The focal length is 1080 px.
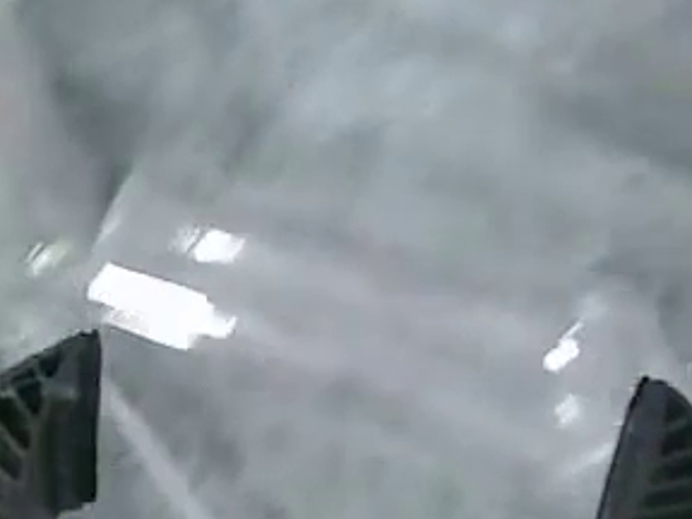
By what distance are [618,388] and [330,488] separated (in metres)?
0.060

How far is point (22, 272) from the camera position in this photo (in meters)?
0.232

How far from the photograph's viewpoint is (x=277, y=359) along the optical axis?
0.742ft

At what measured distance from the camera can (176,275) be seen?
0.227 metres

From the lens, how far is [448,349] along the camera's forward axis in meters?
0.220

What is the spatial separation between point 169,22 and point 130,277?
5.5 centimetres

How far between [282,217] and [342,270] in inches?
0.64

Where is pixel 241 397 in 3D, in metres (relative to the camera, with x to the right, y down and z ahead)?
(-0.022, 0.029, 0.228)

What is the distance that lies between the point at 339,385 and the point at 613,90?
0.258 feet

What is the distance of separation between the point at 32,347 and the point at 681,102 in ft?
0.464

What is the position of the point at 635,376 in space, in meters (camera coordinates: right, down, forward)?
(0.054, 0.022, 0.215)

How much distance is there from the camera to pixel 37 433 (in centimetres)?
11.0

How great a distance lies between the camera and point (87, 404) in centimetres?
11.8

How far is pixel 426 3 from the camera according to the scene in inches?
8.40

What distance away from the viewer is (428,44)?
0.703 feet

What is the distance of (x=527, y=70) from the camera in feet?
0.696

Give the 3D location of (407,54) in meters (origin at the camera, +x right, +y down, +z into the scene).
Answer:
(0.012, -0.041, 0.215)

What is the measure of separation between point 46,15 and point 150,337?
0.073 meters
